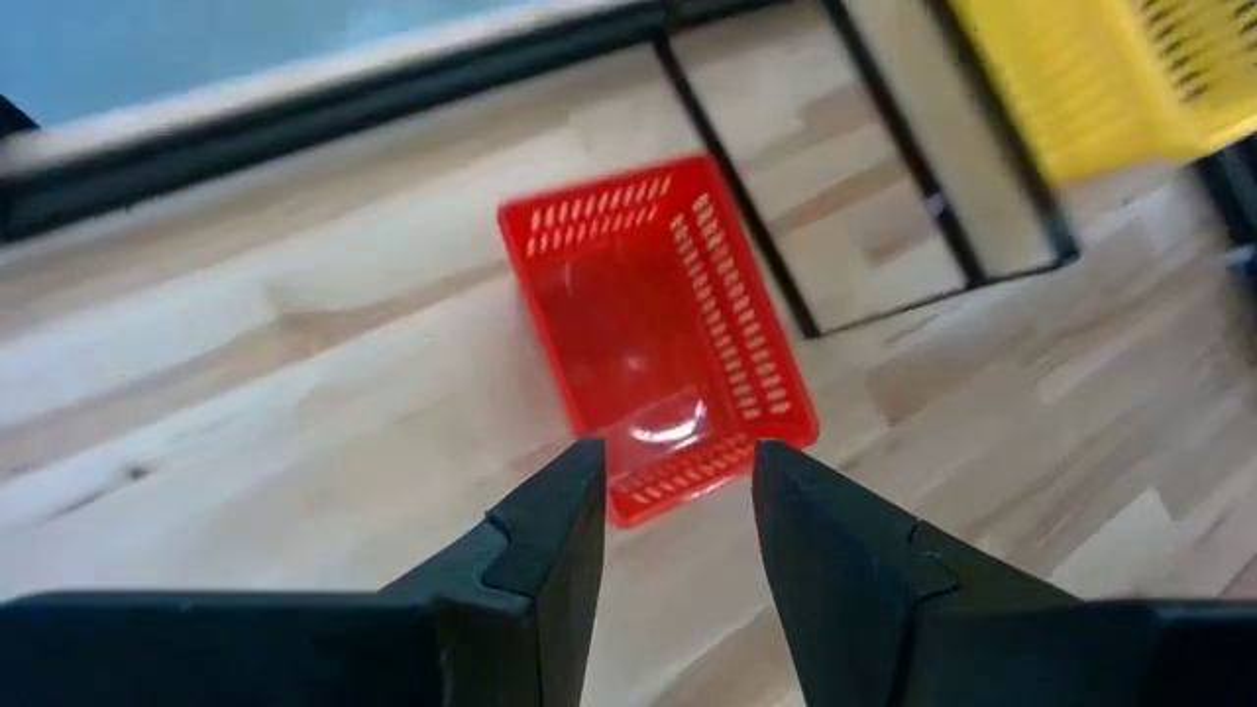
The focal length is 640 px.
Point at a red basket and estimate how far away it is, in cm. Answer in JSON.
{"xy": [660, 336], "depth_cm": 35.3}
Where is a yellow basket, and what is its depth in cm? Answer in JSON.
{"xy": [1124, 75], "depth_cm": 19.9}
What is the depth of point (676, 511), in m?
0.341
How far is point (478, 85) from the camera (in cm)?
34.3
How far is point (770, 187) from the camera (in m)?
0.393
